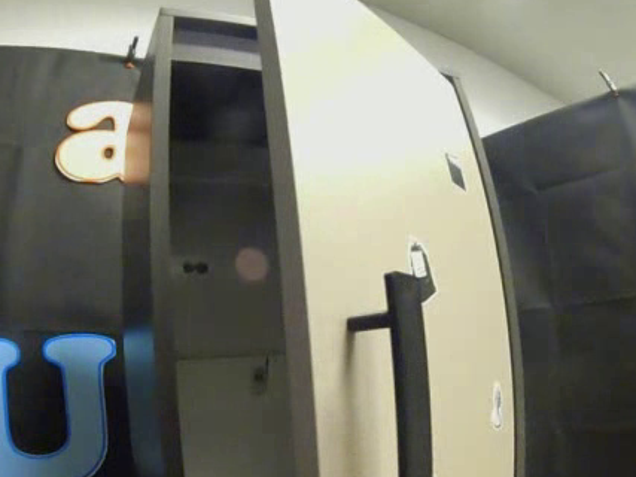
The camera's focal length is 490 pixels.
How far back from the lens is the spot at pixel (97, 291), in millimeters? 761
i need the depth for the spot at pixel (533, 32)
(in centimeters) 195.9
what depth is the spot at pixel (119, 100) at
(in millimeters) 953
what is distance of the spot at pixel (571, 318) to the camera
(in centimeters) 112.9
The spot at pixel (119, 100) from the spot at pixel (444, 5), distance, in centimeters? 156.5
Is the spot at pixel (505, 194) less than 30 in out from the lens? Nope.
